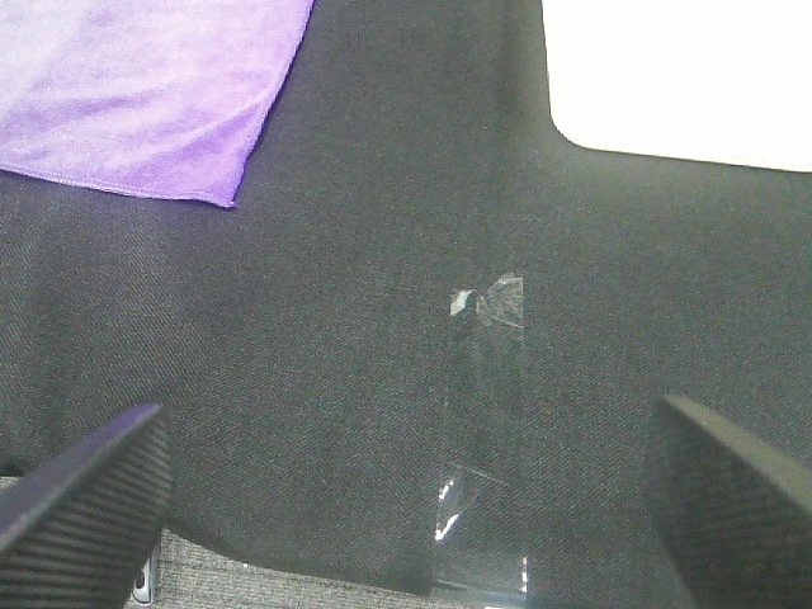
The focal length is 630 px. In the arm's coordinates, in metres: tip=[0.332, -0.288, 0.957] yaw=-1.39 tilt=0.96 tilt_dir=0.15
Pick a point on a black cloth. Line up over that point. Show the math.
Black cloth: pixel (343, 317)
Where the gripper would land: (369, 605)
Offset right in the picture: about -0.020 m
Offset up in the picture: about 0.148 m
Picture right, in the arm's axes = (cos(yaw), sin(yaw)) = (cos(-1.39), sin(-1.39)) = (0.180, -0.984)
Picture up, in the arm's axes = (-sin(yaw), cos(yaw)) = (0.984, 0.180)
Move = offset right * picture right + offset up * picture up = -0.020 * (0.180, -0.984) + 0.148 * (0.984, 0.180) = (0.142, 0.046) m
Goal = tip + move = (0.332, -0.288) + (0.142, 0.046) = (0.474, -0.242) m
Distance to move = sqrt(0.142^2 + 0.046^2) = 0.149 m
Lined up to begin with (within 0.02 m)? 0.149 >= 0.02, so no
